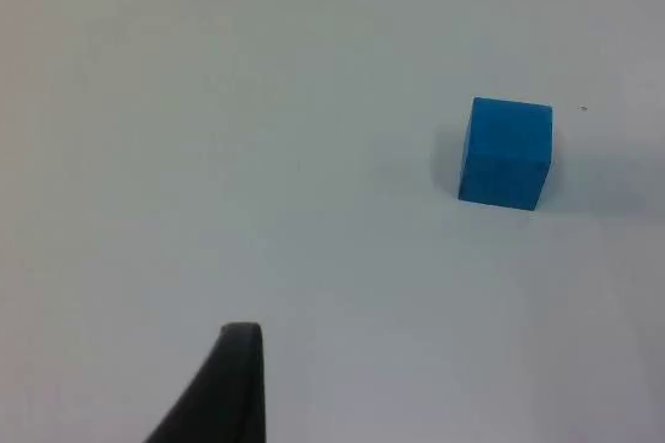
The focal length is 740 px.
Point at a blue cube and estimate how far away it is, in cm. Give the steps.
Location: (509, 153)
Opposite edges: (501, 205), (514, 100)
Span in pixels = sqrt((514 - 501)^2 + (205 - 100)^2) = 106 px
True span ≈ 6.8 cm
Distance from the camera = focal length * true span / span in pixels = 740 * 6.8 / 106 = 47.5 cm
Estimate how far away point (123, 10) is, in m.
0.648
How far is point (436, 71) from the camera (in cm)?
57.8
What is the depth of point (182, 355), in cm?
43.0
